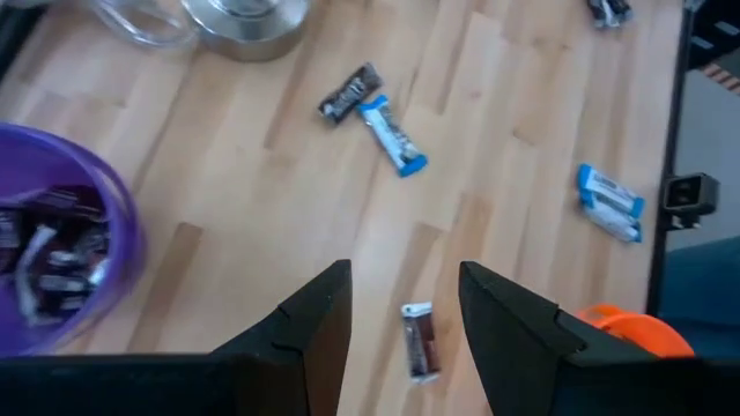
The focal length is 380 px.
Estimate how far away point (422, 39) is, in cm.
44.4
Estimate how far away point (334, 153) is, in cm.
39.6
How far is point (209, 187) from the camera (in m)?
0.361
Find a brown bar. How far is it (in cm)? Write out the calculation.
Pixel: (421, 340)
Opposite edges: (416, 303), (425, 379)
Apparent size = √((425 - 416)² + (379 - 303)²) = 77 px
True size ≈ 7.5 cm
Distance from the camera = focal length · true size / apparent size = 380 · 7.5 / 77 = 37.0 cm
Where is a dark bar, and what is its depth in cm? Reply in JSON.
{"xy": [349, 95], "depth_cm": 39.6}
